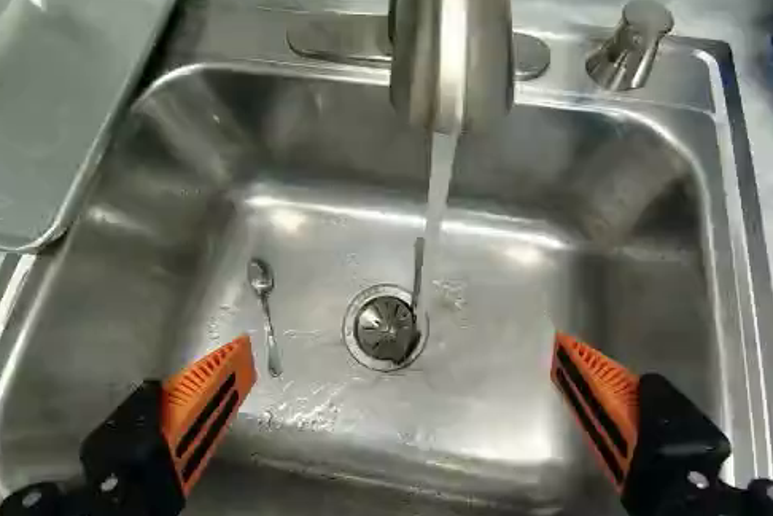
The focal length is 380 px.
Measured from the camera, the small spoon is 51.9 cm away.
The z-distance from the camera to the curved faucet @ x=450, y=13 is 13.9 cm.
Measured across, the drain comes to 10.0 cm.
The vector from the curved faucet @ x=450, y=13 to the drain @ x=382, y=336 has a length of 42.3 cm.
